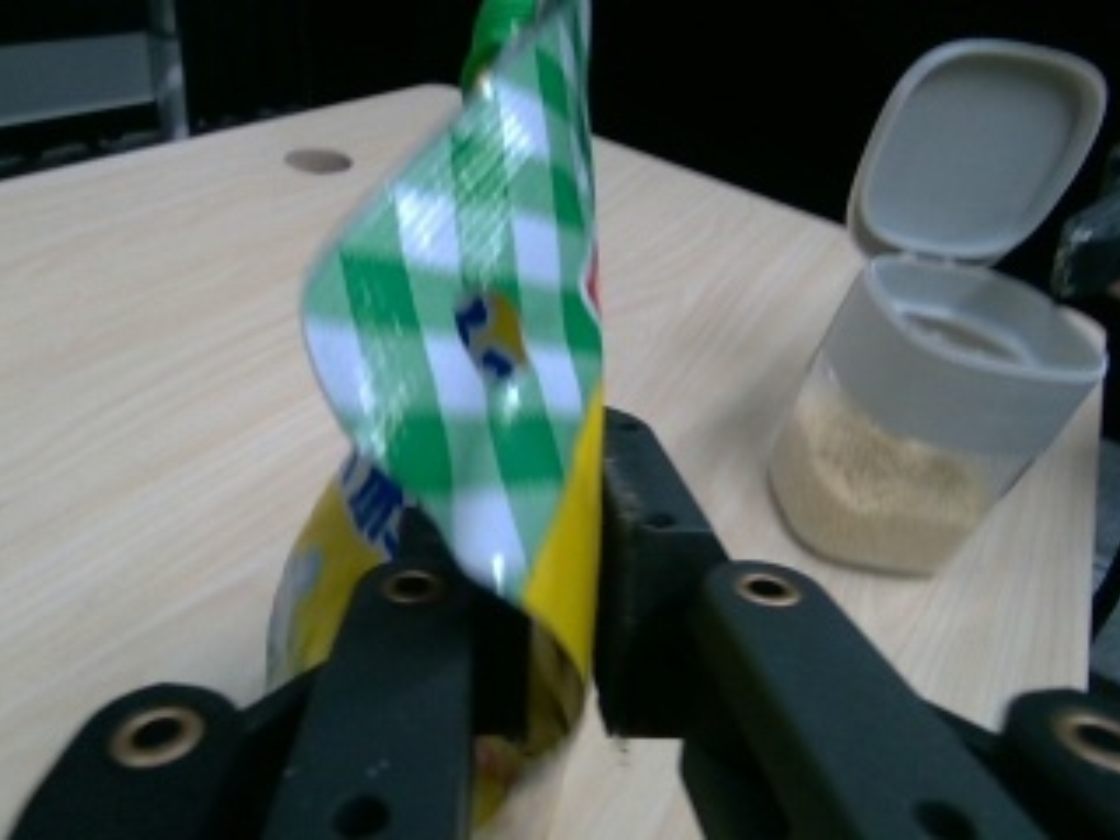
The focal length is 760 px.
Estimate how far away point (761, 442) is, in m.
0.367
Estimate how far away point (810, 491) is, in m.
0.301
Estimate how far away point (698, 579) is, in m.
0.075
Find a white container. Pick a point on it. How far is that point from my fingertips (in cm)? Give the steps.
Where the fingertips would meet: pixel (541, 470), depth ≈ 11.4 cm
White container: pixel (957, 365), depth ≈ 24.2 cm
Ahead = object depth - fingertip depth = 24.2 - 11.4 = 12.8 cm
Right of the fingertips ≈ 14.5 cm
Down from the fingertips ≈ -2.5 cm
Total distance = √(ahead² + right² + down²) = √(12.8² + 14.5² + (-2.5)²) = 19.5 cm
